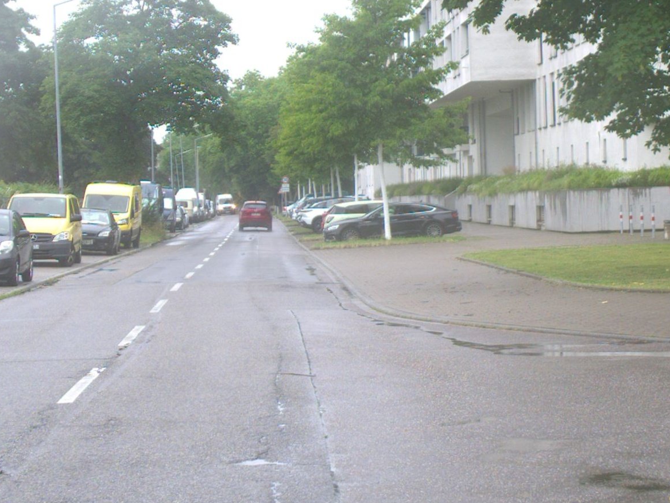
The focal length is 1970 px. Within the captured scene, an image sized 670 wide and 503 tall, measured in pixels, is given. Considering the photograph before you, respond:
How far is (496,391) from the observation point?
15.7 m

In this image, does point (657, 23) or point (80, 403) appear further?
point (657, 23)

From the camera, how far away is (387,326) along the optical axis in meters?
24.4

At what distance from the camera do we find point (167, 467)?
1136 centimetres

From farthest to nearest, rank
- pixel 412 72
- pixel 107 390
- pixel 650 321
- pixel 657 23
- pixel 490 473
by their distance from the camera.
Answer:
pixel 412 72 → pixel 657 23 → pixel 650 321 → pixel 107 390 → pixel 490 473

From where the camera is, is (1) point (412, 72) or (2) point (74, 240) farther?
(1) point (412, 72)

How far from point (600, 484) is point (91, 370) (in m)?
8.17

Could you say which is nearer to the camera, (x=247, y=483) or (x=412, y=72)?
(x=247, y=483)

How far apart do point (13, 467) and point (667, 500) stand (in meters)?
3.76

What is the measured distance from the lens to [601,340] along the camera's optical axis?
2162 centimetres

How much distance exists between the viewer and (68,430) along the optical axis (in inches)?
514

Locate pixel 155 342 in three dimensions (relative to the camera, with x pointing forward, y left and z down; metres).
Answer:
(21.27, 1.94, 0.98)

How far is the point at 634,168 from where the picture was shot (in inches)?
2824

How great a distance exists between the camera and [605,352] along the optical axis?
19.7 metres

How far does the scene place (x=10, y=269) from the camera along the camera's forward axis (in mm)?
37912

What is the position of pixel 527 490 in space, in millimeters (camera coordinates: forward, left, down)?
(10468, -1020, 1252)

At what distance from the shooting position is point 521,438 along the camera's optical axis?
12783mm

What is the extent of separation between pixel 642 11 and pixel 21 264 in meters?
14.0

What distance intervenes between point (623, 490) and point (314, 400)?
5.21 metres

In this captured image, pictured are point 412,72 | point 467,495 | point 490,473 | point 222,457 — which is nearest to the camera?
point 467,495

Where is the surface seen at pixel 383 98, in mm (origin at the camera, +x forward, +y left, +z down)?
(62537, -1552, -4822)

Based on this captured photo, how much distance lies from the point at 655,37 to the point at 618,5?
201 centimetres

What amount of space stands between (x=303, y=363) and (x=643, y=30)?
12314 millimetres
